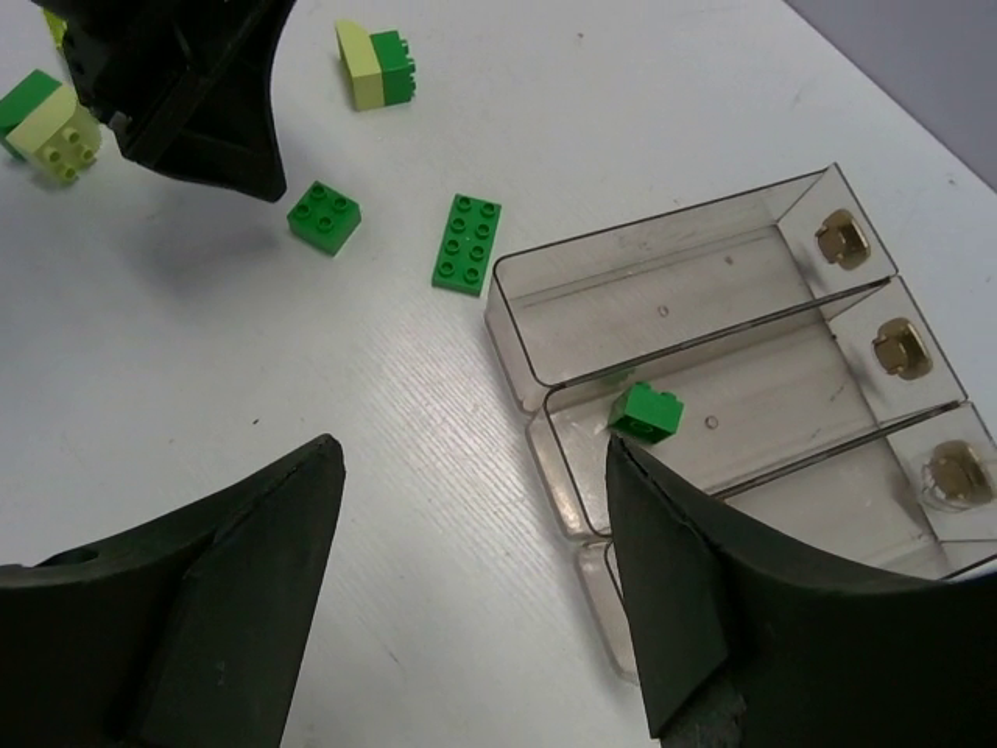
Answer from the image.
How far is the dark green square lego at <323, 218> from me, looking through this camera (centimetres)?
36.8 cm
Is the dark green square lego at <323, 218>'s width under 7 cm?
Yes
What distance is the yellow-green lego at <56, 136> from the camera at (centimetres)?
35.5 cm
